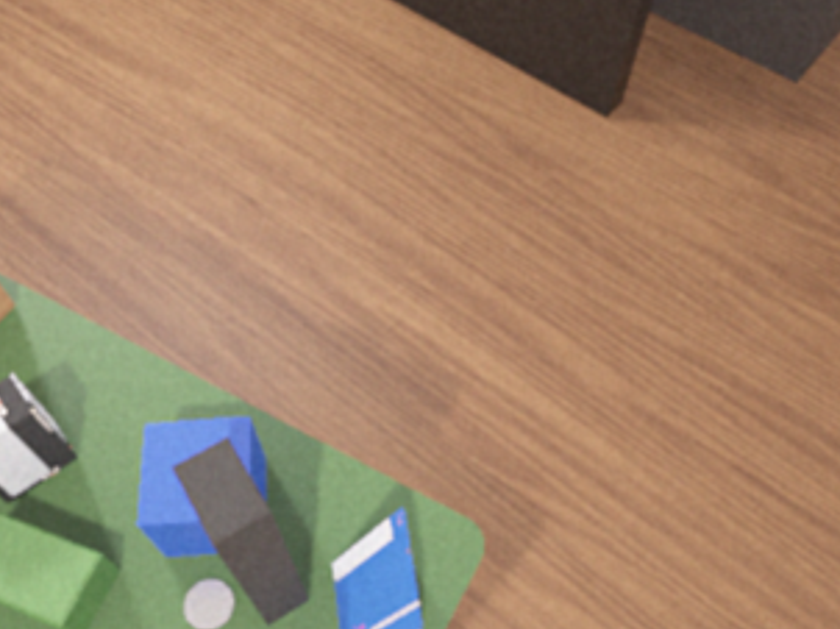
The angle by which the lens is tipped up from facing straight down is 32°.
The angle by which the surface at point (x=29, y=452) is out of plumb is 0°.
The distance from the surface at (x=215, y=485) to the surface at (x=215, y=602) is 5 inches.
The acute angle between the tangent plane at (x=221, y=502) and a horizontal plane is 0°.
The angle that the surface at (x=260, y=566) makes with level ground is 90°.
